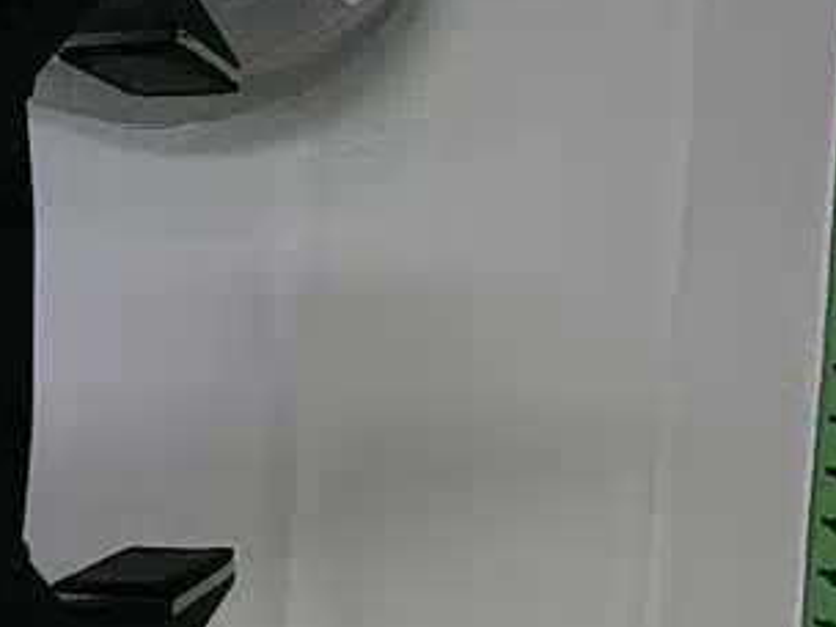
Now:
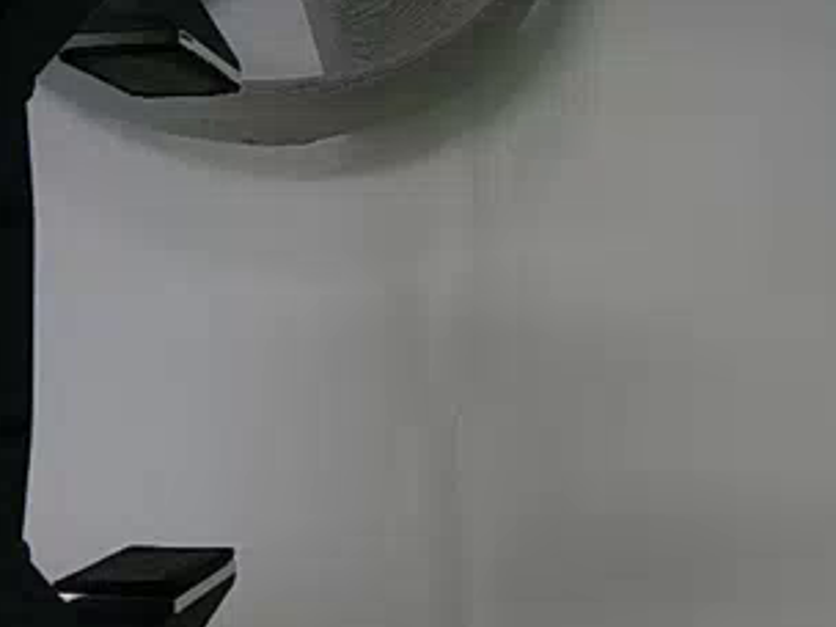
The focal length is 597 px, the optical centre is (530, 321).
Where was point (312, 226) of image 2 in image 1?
[164, 195]
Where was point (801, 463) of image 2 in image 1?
[556, 410]
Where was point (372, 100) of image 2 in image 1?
[234, 100]
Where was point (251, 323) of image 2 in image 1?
[102, 278]
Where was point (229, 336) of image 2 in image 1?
[80, 289]
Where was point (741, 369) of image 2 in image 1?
[520, 340]
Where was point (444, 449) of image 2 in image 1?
[277, 393]
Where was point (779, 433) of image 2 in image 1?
[543, 388]
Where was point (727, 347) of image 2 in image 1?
[512, 323]
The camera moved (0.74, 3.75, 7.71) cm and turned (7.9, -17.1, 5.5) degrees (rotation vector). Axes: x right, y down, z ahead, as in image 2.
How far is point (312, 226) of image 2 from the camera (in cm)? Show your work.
Same point in image 1: (164, 195)
Lens distortion: small
Without the rotation = (164, 195) rotated by (-7.9, 17.1, -5.5) degrees = (375, 312)
Parallax in y = 312 - 226 = 86 px
Pixels from centre = 312 - 321 = -9 px
Depth = (focal length · move down - pixels from centre · move ahead) / parallax = (597 · 3.75 - (-9) · 7.71) / 86 = (2238.75 - (-69.39)) / 86 = 2308.14 / 86 = 26.8 cm
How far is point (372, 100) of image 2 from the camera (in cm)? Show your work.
Same point in image 1: (234, 100)
Lens distortion: small
Without the rotation = (234, 100) rotated by (-7.9, 17.1, -5.5) degrees = (426, 223)
Parallax in y = 223 - 100 = 123 px
Pixels from centre = 223 - 321 = -98 px
Depth = (focal length · move down - pixels from centre · move ahead) / parallax = (597 · 3.75 - (-98) · 7.71) / 123 = (2238.75 - (-755.58)) / 123 = 2994.33 / 123 = 24.3 cm
